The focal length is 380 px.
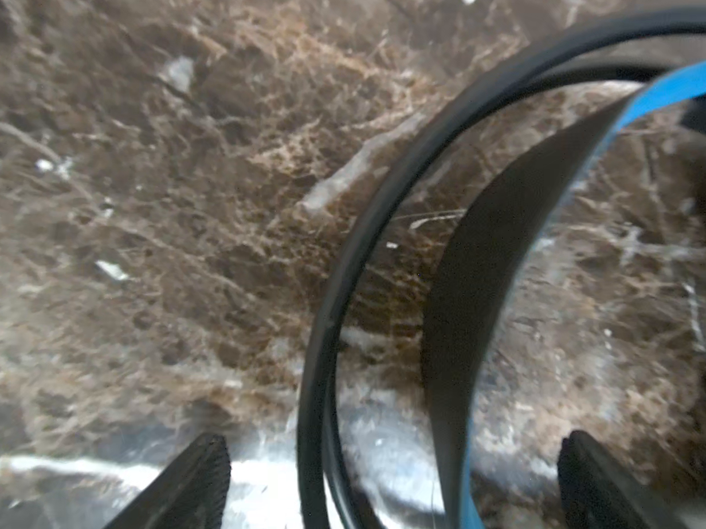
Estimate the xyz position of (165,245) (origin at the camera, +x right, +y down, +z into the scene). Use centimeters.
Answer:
(-4.8, -0.5, 10.6)

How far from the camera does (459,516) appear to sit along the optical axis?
73 millimetres

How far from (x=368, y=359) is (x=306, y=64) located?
8.0 centimetres

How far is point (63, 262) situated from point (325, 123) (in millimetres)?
74

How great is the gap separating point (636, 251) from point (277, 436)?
0.127m

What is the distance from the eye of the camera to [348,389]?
116mm

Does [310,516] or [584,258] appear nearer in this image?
[310,516]

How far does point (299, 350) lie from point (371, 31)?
3.41 inches

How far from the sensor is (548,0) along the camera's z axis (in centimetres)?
10.8

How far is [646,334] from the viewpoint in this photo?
0.411ft

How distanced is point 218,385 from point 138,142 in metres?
0.063

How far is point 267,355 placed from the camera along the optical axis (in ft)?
0.368

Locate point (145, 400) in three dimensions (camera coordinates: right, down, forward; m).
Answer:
(-0.054, 0.033, 0.110)

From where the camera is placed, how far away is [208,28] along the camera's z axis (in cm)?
10.0

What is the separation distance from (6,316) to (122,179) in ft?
0.135

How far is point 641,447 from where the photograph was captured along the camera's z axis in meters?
0.130

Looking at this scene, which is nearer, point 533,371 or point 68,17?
point 68,17

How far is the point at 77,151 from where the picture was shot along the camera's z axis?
0.101 m

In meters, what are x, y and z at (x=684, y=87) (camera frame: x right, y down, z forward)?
(0.079, -0.039, 0.082)

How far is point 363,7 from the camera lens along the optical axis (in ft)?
0.339
